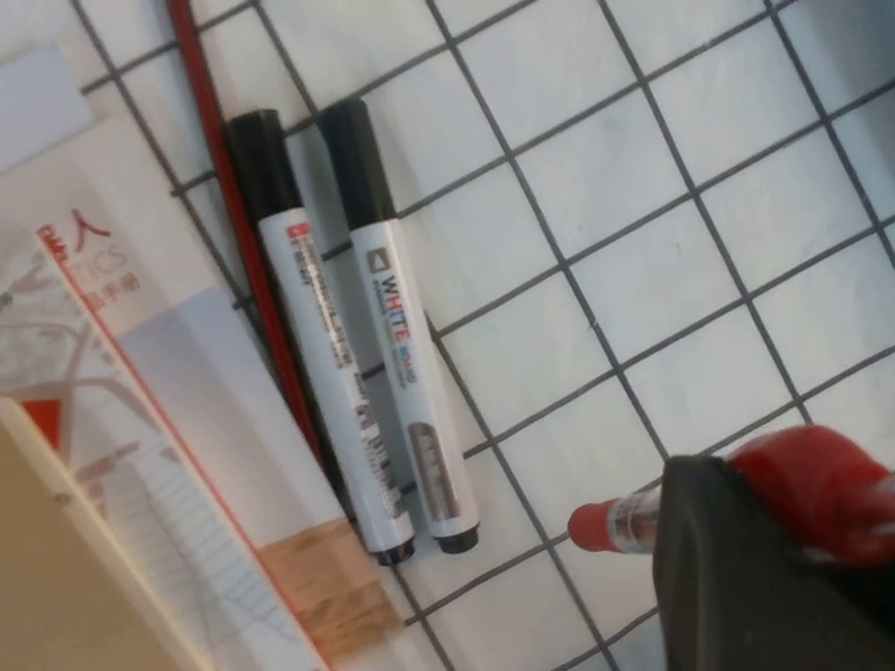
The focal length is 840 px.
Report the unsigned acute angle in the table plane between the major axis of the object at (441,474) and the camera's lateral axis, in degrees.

75°

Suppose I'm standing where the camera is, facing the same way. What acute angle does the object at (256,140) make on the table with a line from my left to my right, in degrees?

72°

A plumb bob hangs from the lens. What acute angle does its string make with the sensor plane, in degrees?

84°

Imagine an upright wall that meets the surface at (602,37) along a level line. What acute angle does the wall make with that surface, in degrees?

90°

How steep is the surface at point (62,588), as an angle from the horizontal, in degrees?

3°

